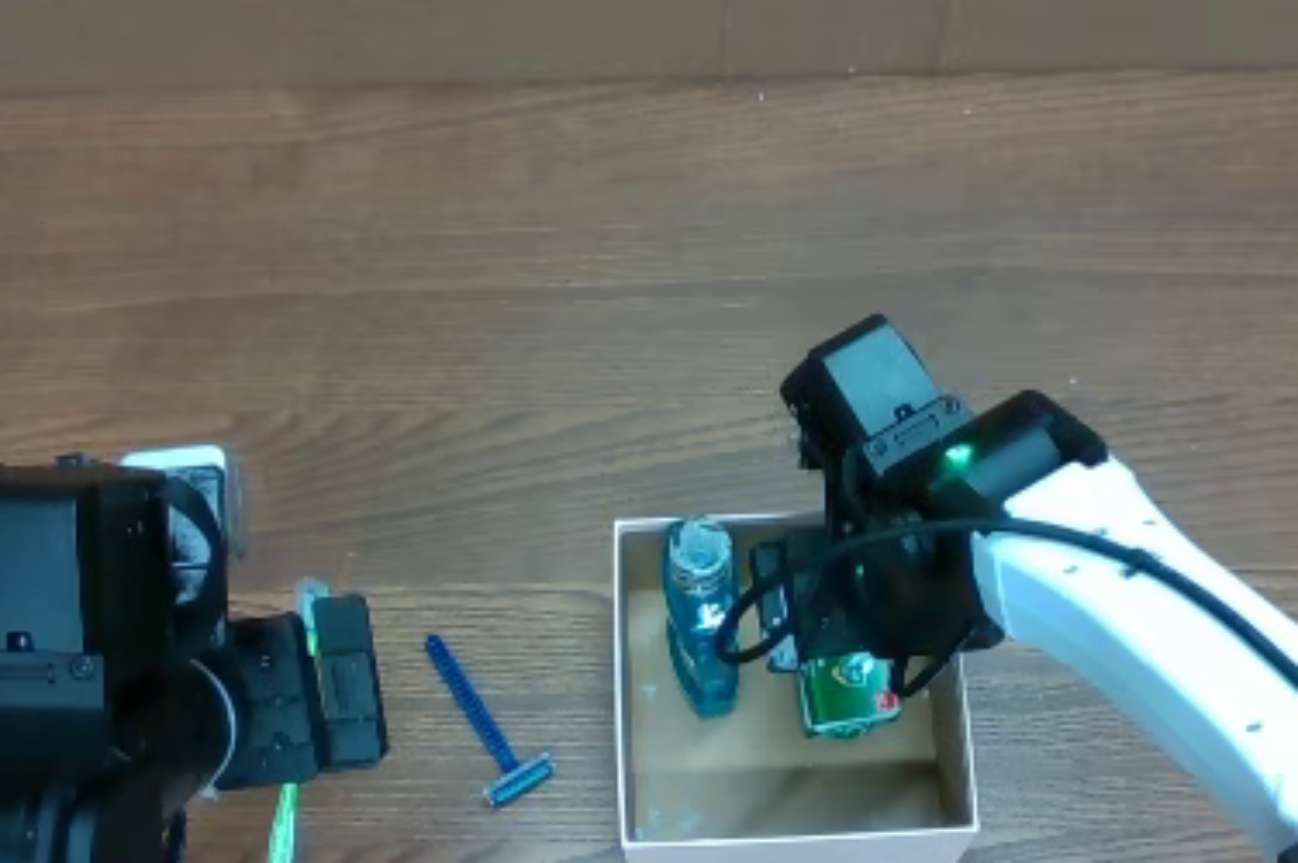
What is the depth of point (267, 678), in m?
0.596
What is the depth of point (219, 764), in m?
0.566
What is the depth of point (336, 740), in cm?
62.0
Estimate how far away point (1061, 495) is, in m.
0.580
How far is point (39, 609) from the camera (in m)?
0.467
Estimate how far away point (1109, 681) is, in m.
0.562
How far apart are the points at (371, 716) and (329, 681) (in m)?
0.021
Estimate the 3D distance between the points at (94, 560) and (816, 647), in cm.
37.6
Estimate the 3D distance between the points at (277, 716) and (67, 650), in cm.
13.5
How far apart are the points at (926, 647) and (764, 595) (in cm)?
8.5
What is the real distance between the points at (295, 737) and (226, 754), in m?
0.034
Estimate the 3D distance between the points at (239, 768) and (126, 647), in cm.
11.9
